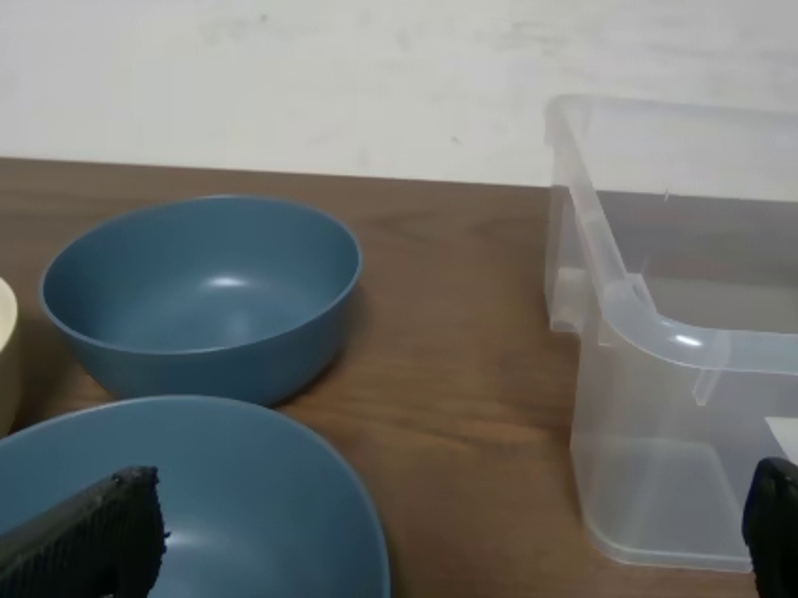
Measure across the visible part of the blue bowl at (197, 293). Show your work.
Real size ≈ 15.4 cm
Edges: (42, 290), (345, 303)
Size in pixels = √((345 - 42)² + (303 - 290)²) = 303 px
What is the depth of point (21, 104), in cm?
57.3
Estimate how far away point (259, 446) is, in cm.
25.6
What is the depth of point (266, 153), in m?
0.59
